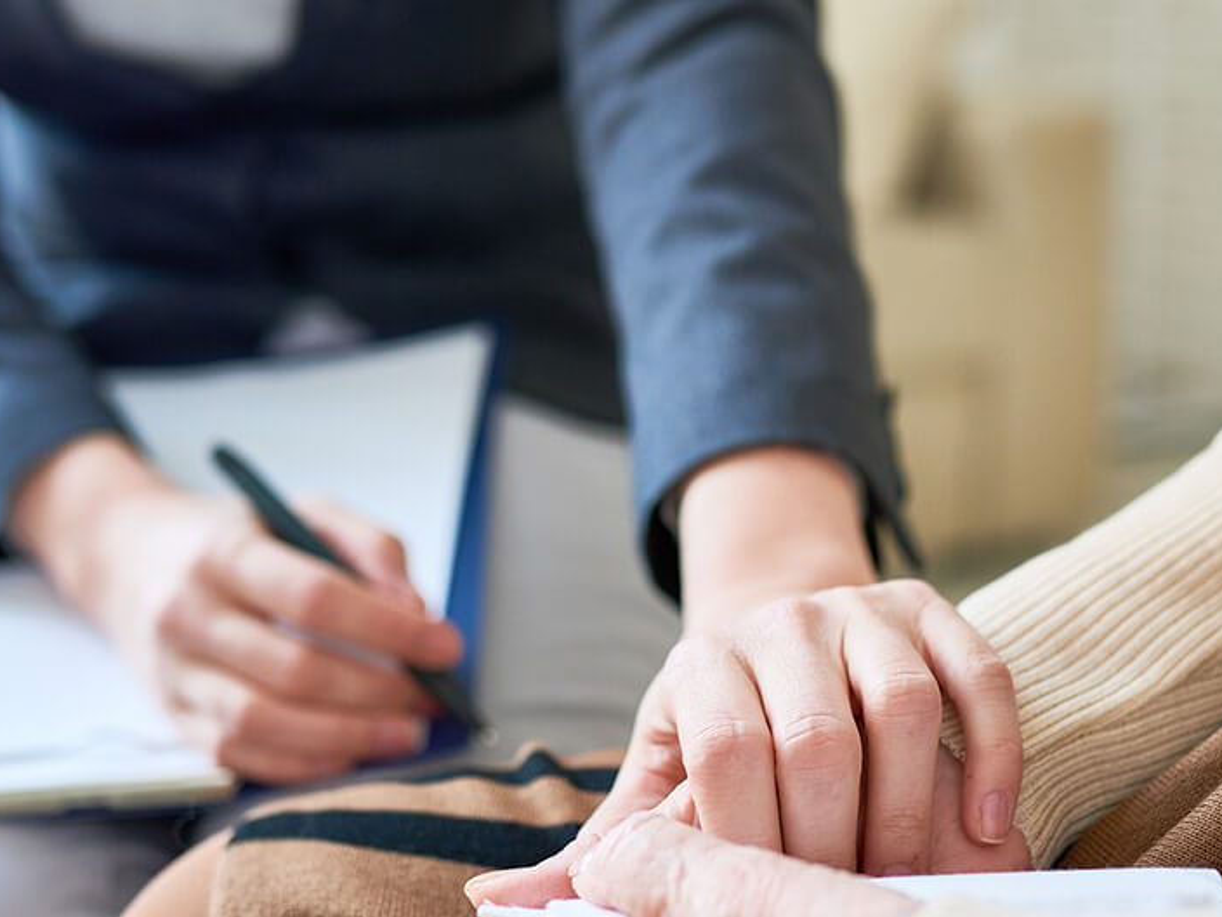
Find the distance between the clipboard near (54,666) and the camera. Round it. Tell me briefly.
Around 89 cm.
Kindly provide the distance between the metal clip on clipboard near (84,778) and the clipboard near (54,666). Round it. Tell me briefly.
About 8 cm apart.
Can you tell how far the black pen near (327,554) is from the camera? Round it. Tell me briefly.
85 cm, roughly.
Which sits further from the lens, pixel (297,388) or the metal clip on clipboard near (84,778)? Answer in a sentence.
I think pixel (297,388).
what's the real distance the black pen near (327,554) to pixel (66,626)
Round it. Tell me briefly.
Roughly 13 cm.
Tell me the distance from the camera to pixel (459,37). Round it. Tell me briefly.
Maybe 99 cm.
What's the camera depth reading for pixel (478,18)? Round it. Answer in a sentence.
It's 99 cm away.
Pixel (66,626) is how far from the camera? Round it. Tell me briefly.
92 cm from the camera.
